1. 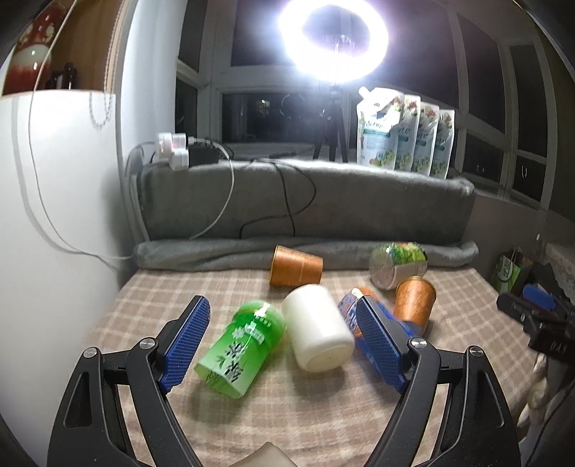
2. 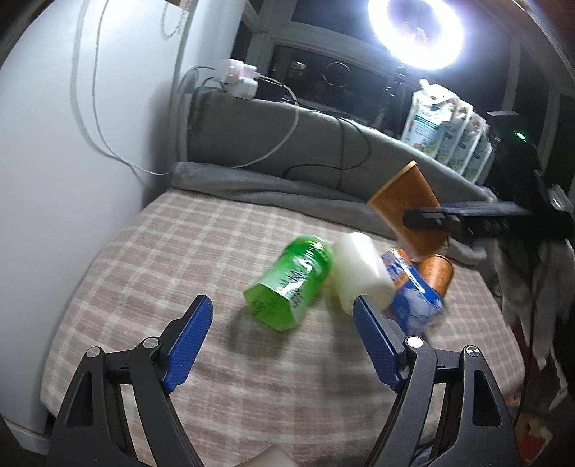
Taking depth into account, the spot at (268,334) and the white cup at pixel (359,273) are 0.125 m apart.
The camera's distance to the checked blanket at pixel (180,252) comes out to 0.286 m.
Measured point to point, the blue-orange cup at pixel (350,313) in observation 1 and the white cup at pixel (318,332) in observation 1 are 0.073 m apart.
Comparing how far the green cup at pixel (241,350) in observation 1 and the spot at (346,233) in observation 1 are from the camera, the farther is the spot at (346,233) in observation 1.
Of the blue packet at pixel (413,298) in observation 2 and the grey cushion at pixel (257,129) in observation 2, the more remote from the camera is the grey cushion.
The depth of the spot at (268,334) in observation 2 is 0.223 m.
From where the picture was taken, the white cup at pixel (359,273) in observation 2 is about 0.249 m away.
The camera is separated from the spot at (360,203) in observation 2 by 0.444 m.
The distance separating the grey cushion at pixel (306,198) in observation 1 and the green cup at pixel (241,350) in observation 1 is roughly 0.308 m.
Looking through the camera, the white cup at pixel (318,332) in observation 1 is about 0.223 m away.
